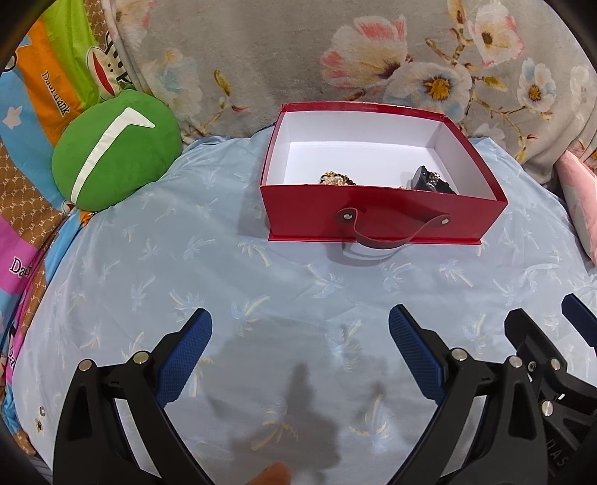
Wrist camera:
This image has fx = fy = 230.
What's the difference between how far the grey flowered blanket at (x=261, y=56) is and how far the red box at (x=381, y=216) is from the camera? Approximately 9.2 centimetres.
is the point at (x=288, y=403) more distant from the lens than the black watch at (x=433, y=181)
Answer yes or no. No.
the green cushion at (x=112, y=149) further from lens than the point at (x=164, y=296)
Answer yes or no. Yes.
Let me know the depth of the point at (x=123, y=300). Approximately 24.0 centimetres.
